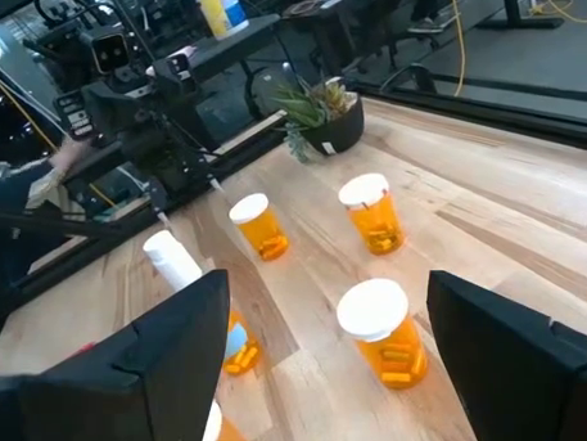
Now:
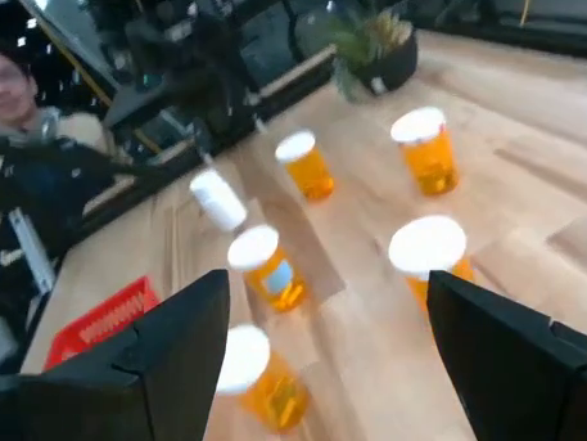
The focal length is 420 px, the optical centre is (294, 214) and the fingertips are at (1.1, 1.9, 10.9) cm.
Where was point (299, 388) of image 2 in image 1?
out of view
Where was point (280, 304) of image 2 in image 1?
[234, 367]
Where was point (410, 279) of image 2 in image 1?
[358, 341]
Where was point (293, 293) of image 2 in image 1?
[247, 356]
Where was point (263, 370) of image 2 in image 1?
out of view
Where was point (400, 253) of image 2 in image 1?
[347, 316]
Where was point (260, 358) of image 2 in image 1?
[211, 429]
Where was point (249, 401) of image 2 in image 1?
out of view
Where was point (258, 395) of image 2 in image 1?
out of view
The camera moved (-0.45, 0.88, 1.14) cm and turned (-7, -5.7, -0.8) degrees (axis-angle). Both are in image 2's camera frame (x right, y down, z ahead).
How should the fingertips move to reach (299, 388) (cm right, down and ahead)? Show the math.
Match in image 1: out of view, so can't triangulate
Depth by eye ~ 28.8 cm
Right of the camera = (x - centre x) * depth / focal length = (299 - 294) * 28.8 / 420 = 0.3 cm
Down from the camera = (y - centre y) * depth / focal length = (388 - 214) * 28.8 / 420 = 11.9 cm
From the fingertips = (right, down, depth) - fingertips = (0.3, 11.9, 28.8) - (1.1, 1.9, 10.9) = (-0.8, 10.0, 17.9) cm
If I closed now, would that point be between the fingertips? no
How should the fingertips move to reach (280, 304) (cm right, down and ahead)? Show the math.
Match in image 1: (234, 367)
Lens distortion: small
Without the rotation = (234, 367) rotated by (7, 5.7, 0.8) degrees = (276, 309)
Parallax in y = 309 - 304 = 5 px, too small to triangulate
Depth by eye ~ 36.0 cm
Right of the camera = (x - centre x) * depth / focal length = (280 - 294) * 36.0 / 420 = -1.2 cm
Down from the camera = (y - centre y) * depth / focal length = (304 - 214) * 36.0 / 420 = 7.7 cm
From the fingertips = (right, down, depth) - fingertips = (-1.2, 7.7, 36.0) - (1.1, 1.9, 10.9) = (-2.3, 5.8, 25.1) cm
If I closed now, would that point be between the fingertips? no
